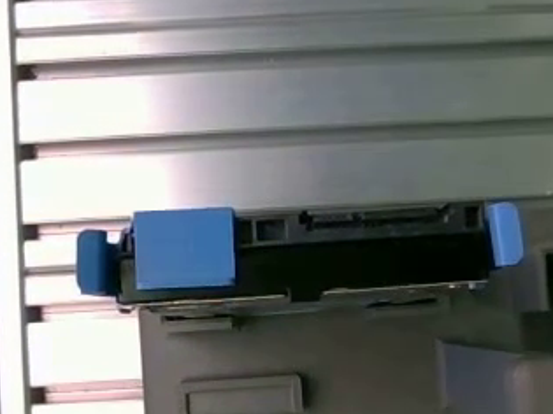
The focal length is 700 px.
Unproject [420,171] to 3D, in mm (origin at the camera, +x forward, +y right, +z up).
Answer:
(343, 71, 17)

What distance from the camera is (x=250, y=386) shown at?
31.4 centimetres

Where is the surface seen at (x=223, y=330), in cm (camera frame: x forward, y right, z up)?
(32.7, -2.5, -5.9)

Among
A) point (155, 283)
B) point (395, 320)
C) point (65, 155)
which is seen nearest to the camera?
point (155, 283)

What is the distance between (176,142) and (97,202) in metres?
0.05

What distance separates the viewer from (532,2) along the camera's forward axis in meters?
0.35

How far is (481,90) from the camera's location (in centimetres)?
34.9

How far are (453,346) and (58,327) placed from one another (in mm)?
188

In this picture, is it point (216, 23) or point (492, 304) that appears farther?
point (216, 23)

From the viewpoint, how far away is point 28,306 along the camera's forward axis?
0.34m

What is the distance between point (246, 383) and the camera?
314 mm

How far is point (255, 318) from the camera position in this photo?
0.33 m

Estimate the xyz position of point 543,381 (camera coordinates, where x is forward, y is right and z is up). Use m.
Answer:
(0.189, 0.076, -0.049)

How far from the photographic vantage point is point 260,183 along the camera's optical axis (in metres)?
0.34

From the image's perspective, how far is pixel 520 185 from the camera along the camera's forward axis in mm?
342

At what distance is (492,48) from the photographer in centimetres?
35.2

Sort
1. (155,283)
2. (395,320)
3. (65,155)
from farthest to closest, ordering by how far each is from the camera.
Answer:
(65,155) → (395,320) → (155,283)

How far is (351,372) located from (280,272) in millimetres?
155

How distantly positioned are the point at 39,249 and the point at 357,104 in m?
0.17

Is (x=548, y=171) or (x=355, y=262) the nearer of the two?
(x=355, y=262)

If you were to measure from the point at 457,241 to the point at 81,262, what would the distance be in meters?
0.10

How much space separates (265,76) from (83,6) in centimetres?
9.7
